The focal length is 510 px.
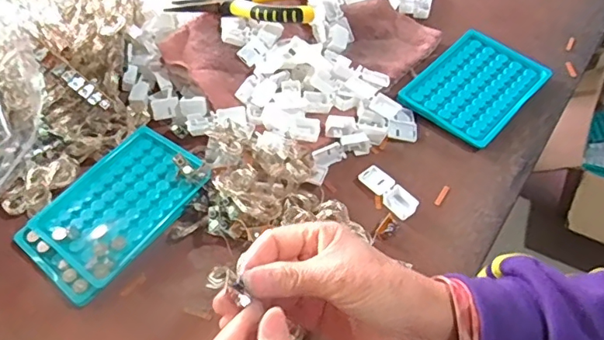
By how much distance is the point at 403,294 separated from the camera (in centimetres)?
29.7

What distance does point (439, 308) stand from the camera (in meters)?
0.300

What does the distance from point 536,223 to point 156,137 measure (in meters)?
1.060

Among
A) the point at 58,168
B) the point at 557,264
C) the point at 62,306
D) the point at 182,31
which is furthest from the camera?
the point at 557,264

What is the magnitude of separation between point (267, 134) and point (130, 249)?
15.6 cm

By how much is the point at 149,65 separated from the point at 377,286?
0.364 meters

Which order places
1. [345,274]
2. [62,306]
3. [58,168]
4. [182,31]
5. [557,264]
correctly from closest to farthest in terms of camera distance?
1. [345,274]
2. [62,306]
3. [58,168]
4. [182,31]
5. [557,264]

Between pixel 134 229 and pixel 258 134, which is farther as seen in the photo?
pixel 258 134

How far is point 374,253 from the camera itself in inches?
12.42

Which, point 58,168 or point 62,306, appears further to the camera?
point 58,168

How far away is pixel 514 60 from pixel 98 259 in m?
0.446

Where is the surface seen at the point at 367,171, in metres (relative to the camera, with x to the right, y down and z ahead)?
(0.058, 0.001, 0.458)

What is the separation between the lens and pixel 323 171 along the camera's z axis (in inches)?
17.84

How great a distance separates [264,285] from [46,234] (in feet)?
0.727

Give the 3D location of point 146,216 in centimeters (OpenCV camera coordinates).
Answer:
(-12.8, 3.9, 41.5)

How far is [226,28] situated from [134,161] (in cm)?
16.6

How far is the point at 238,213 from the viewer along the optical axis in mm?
401

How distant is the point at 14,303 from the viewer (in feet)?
1.286

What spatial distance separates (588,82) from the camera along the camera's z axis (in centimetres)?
131.4

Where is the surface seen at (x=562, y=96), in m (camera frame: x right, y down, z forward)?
(0.256, -0.073, 0.510)

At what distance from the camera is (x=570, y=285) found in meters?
0.329

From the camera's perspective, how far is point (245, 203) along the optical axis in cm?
39.9

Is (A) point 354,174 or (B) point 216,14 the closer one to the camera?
(A) point 354,174
